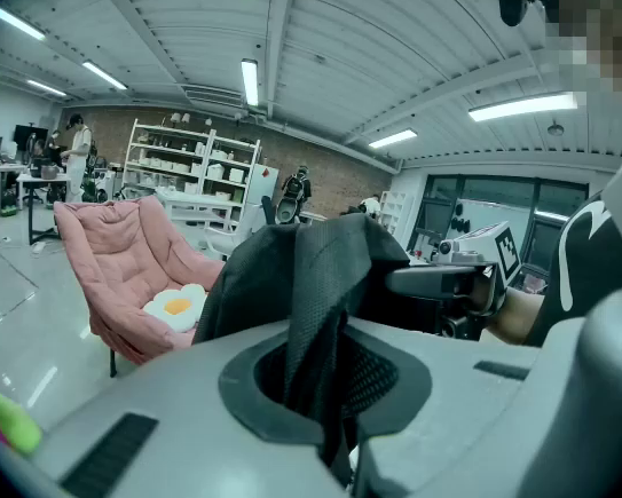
Query: Pixel 300,159 — depth (m)?
Result: Pixel 300,159 sits about 4.03 metres away.
Query: How far away from the viewer does the fried-egg cushion sit (m)?
Result: Depth: 0.72 metres.
